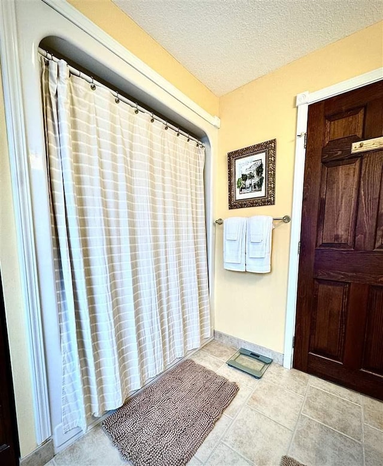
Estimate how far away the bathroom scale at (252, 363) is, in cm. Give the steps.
Edge pixels: (232, 355), (266, 370)
Real size ≈ 31.5 cm
Size in pixels = √((266 − 232)² + (370 − 355)²) = 37 px
Focal length ≈ 190 px
Distance = focal length × real size / size in pixels = 190 × 31.5 / 37 = 161.8 cm
